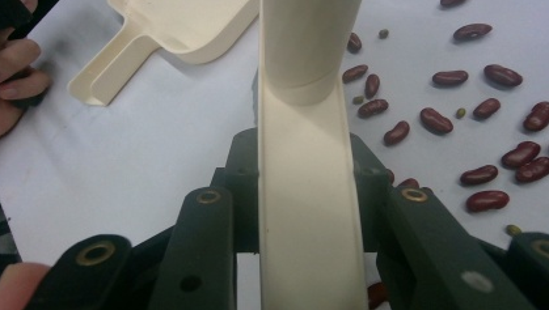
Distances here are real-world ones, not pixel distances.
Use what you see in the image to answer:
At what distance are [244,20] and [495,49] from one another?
0.509ft

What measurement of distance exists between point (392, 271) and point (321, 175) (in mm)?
30

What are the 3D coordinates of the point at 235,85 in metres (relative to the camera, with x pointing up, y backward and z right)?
(0.049, -0.202, -0.028)

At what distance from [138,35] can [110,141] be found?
89 millimetres

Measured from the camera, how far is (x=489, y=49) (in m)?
0.147

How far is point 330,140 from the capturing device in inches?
3.35

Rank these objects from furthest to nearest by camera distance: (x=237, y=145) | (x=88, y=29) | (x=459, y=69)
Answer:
(x=88, y=29) > (x=459, y=69) > (x=237, y=145)

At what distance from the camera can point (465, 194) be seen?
0.130 m

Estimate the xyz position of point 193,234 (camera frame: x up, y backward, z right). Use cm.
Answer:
(-1.7, -6.0, -1.7)

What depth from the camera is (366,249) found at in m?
0.082

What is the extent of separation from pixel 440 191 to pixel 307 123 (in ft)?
0.285

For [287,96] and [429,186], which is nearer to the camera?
[287,96]

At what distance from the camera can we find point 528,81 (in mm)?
136

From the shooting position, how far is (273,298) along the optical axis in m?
0.067

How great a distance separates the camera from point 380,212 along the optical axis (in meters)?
0.080

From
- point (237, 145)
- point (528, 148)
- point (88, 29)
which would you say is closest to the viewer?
point (237, 145)

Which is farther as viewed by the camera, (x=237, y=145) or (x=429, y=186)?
(x=429, y=186)

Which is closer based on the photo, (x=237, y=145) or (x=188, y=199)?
(x=188, y=199)

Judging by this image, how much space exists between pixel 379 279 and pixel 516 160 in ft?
0.263

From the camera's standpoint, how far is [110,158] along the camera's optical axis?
0.223 meters

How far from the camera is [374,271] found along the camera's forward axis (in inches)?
4.77

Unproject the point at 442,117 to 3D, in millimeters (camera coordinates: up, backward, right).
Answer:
(19, -141, 84)

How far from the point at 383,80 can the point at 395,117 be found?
0.080ft
